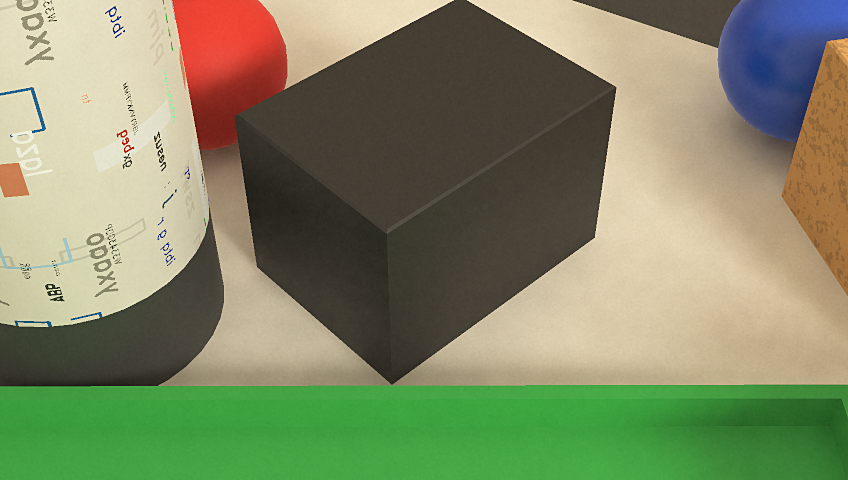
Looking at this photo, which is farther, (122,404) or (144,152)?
(122,404)

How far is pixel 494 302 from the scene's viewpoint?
1.281 feet

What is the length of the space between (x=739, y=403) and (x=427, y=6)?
0.256 meters

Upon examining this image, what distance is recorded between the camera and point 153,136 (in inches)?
12.45

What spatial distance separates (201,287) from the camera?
0.369 metres

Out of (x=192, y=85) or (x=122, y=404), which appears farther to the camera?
(x=192, y=85)

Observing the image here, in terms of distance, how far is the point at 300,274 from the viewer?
0.383 meters

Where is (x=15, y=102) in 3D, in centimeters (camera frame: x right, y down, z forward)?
(-10.0, -3.4, 28.1)

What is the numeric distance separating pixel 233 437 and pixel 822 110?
226 millimetres

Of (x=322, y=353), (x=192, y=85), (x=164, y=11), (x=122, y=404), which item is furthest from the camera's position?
(x=192, y=85)

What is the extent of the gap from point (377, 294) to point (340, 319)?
0.034 metres

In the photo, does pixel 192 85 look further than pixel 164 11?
Yes

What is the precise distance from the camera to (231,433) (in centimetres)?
35.5

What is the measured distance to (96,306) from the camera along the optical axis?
336mm

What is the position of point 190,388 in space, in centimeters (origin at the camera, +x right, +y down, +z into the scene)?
(-7.1, 4.5, 35.0)

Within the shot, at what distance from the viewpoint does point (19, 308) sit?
1.088 feet

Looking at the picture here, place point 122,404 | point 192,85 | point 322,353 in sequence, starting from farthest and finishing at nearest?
1. point 192,85
2. point 322,353
3. point 122,404

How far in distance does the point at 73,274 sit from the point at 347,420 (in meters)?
0.093

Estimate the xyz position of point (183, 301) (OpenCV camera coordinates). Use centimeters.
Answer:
(-7.6, 1.9, 36.1)

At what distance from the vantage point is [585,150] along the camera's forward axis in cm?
37.9

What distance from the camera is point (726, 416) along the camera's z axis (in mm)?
353

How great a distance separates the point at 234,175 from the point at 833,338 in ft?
0.744

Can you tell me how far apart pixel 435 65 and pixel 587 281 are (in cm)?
9.4
